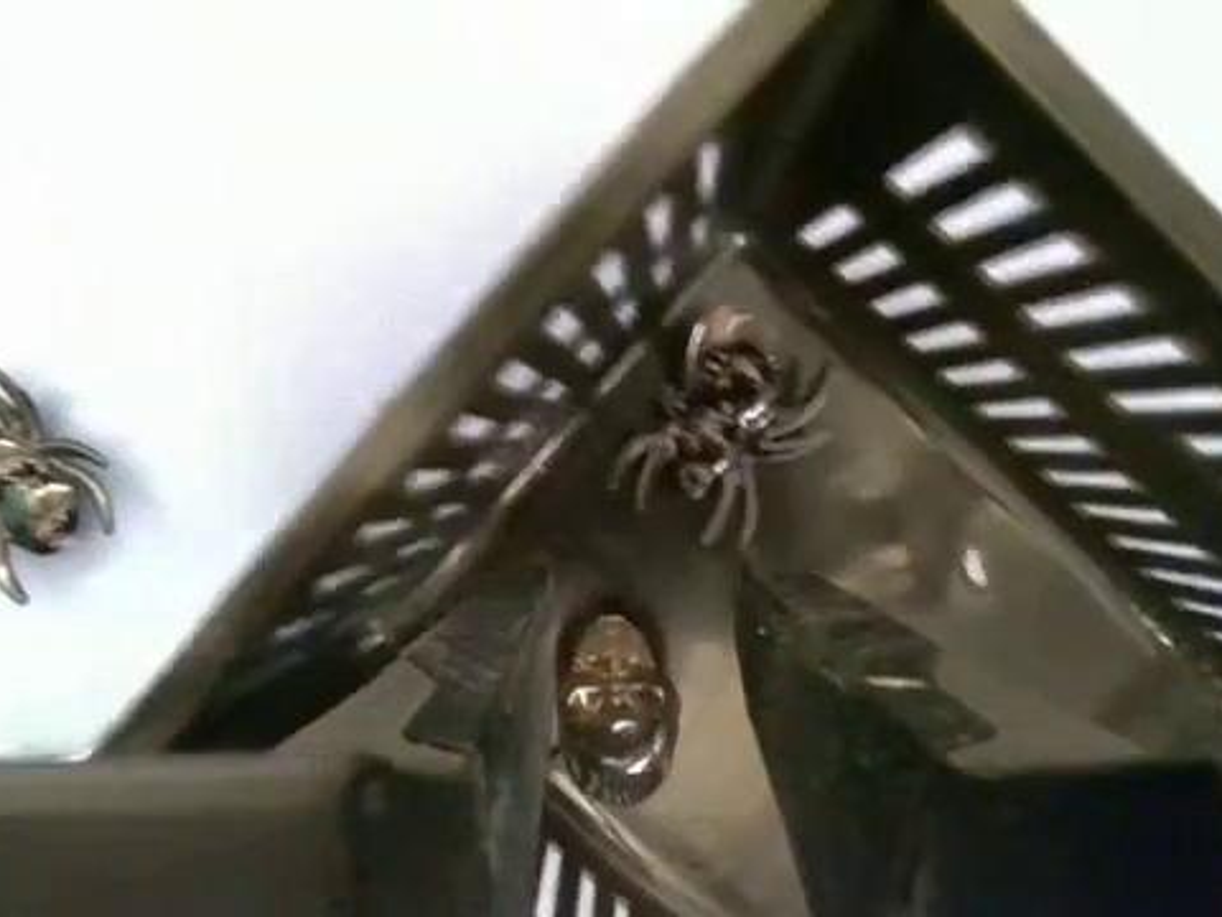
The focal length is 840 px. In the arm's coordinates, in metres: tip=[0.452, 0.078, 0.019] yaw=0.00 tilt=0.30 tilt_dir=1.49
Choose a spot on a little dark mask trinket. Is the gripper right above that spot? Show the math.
Little dark mask trinket: pixel (612, 689)
Spot straight below the gripper: (621, 574)
Gap right in the picture ≈ -0.001 m
Gap up in the picture ≈ -0.018 m
Picture right, in the arm's axes = (cos(yaw), sin(yaw)) = (cos(0.00), sin(0.00)) = (1.000, 0.000)
Picture up, in the arm's axes = (-sin(yaw), cos(yaw)) = (0.000, 1.000)
Move = gap right × picture right + gap up × picture up = -0.001 × (1.000, 0.000) + (-0.018) × (0.000, 1.000) = (-0.001, -0.018) m
Target = tip + move = (0.452, 0.078) + (-0.001, -0.018) = (0.451, 0.060) m
Length of the move = √((-0.001)² + (-0.018)²) = 0.018 m
Lined up (within 0.02 m)? 0.018 < 0.02, so yes
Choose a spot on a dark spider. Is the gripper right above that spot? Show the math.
Dark spider: pixel (721, 419)
Spot straight below the gripper: (621, 574)
Gap right in the picture ≈ 0.014 m
Gap up in the picture ≈ 0.023 m
Picture right, in the arm's axes = (cos(yaw), sin(yaw)) = (cos(0.00), sin(0.00)) = (1.000, 0.000)
Picture up, in the arm's axes = (-sin(yaw), cos(yaw)) = (0.000, 1.000)
Move = gap right × picture right + gap up × picture up = 0.014 × (1.000, 0.000) + 0.023 × (0.000, 1.000) = (0.014, 0.023) m
Target = tip + move = (0.452, 0.078) + (0.014, 0.023) = (0.466, 0.101) m
Length of the move = √(0.014² + 0.023²) = 0.027 m
Lined up (within 0.02 m)? 0.027 ≥ 0.02, so no
